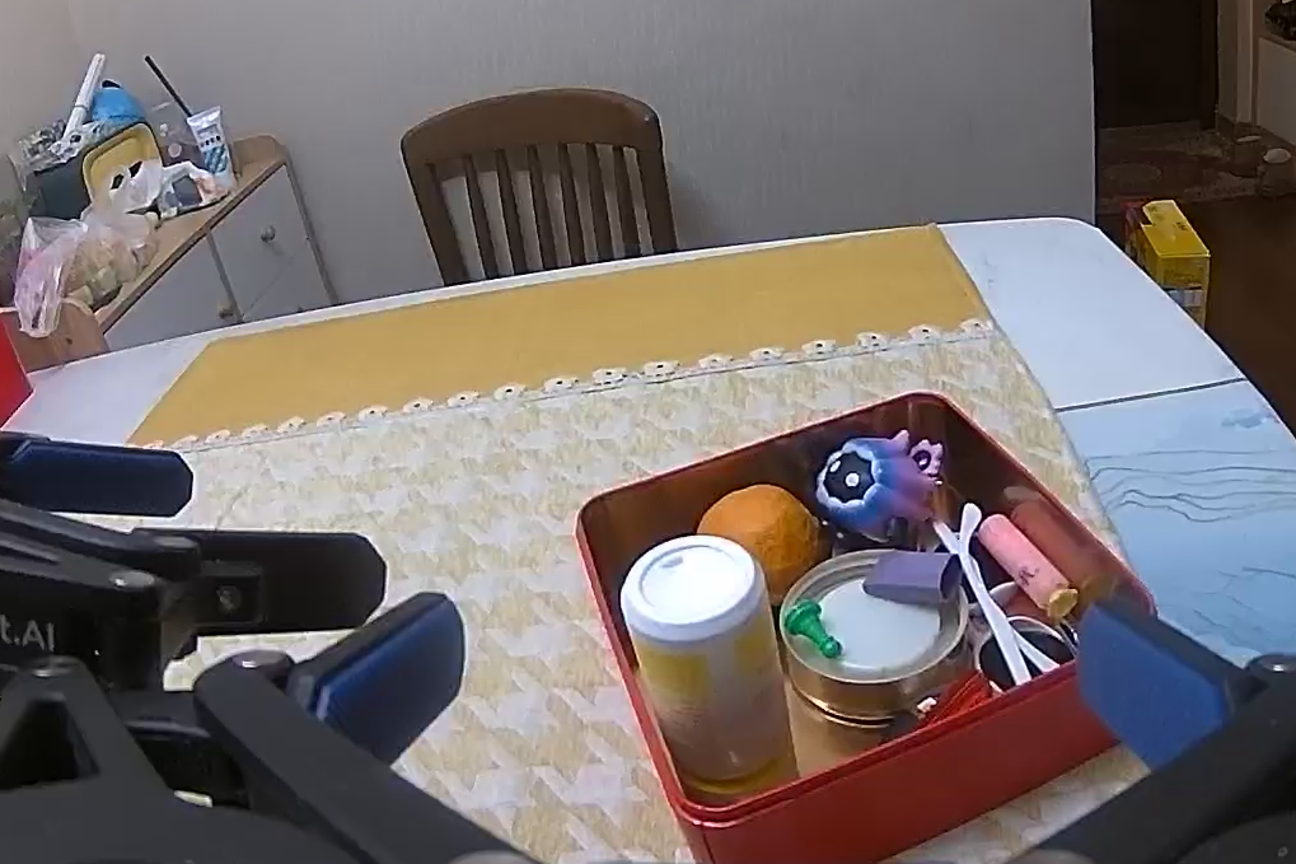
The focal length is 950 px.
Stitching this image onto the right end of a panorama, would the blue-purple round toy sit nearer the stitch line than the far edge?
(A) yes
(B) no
(B)
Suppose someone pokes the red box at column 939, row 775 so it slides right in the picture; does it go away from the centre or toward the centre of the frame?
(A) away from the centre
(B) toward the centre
(A)
